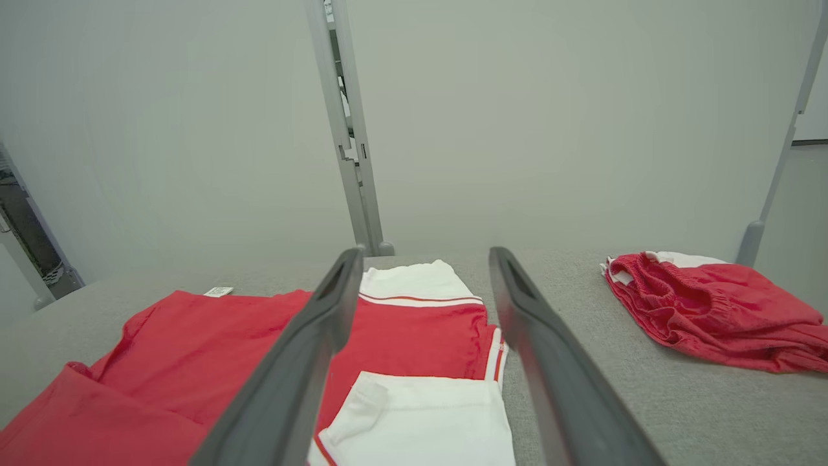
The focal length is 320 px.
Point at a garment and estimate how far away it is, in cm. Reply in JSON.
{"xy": [412, 419], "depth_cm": 23.4}
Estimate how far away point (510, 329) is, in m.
0.089
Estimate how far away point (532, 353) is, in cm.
7.5
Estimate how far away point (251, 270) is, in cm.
51.4
